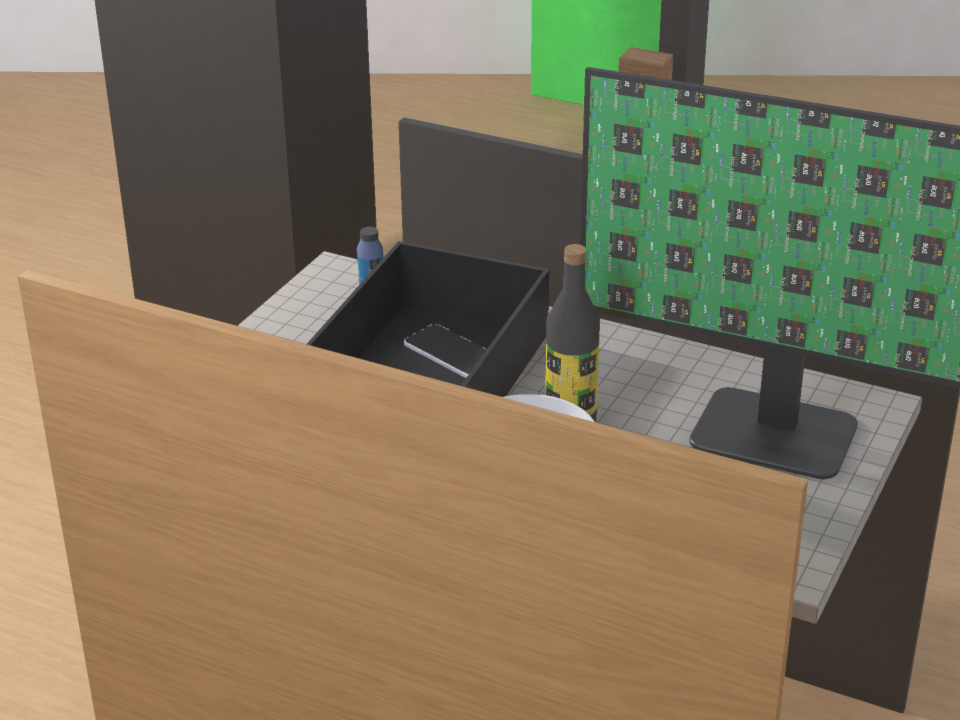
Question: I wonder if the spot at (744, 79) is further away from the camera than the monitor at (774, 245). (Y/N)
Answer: Y

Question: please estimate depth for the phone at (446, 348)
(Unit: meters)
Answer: 2.71 m

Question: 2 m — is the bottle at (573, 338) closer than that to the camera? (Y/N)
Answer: N

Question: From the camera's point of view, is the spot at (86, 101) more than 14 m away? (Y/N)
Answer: N

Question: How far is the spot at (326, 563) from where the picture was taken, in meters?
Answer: 2.28 m

